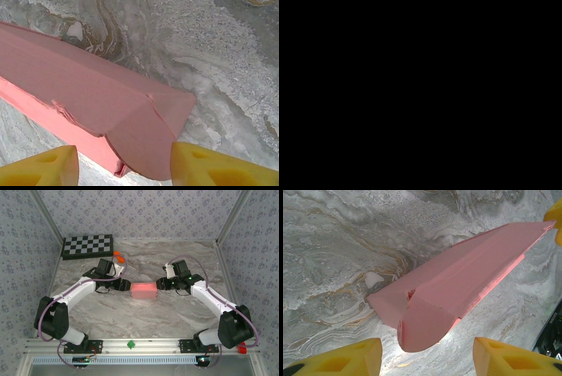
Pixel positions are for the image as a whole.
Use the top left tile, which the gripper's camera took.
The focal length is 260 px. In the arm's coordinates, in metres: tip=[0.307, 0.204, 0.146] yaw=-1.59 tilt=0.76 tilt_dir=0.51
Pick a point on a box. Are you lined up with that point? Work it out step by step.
Box: pixel (54, 81)
Going straight down, the gripper lands at: (131, 153)
Offset right in the image: about -0.038 m
Offset up in the image: about 0.030 m
Image right, in the arm's axes = (cos(yaw), sin(yaw)) = (cos(-1.59), sin(-1.59)) = (-0.019, -1.000)
Image up, in the arm's axes = (-sin(yaw), cos(yaw)) = (1.000, -0.019)
Move = offset right * image right + offset up * image up = -0.038 * (-0.019, -1.000) + 0.030 * (1.000, -0.019) = (0.031, 0.037) m
Goal = tip + move = (0.307, 0.204) + (0.031, 0.037) = (0.338, 0.241) m
Distance to move = sqrt(0.031^2 + 0.037^2) = 0.048 m
Lined up (within 0.02 m)? 0.048 >= 0.02, so no
